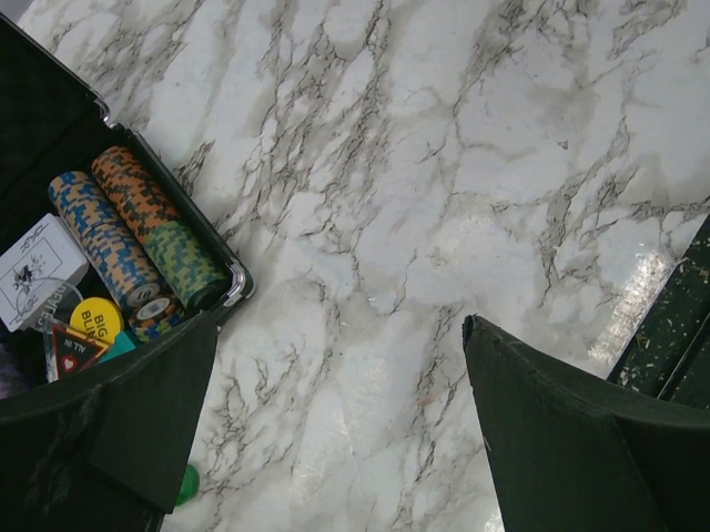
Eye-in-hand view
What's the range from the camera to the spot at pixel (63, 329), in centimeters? 36.3 centimeters.
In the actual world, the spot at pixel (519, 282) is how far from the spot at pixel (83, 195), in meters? 0.364 meters.
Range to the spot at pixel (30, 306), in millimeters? 372 millimeters.
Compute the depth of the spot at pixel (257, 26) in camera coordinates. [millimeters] 421 millimeters.
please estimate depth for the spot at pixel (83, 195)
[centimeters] 36.8 centimeters.
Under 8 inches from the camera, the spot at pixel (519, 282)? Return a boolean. False
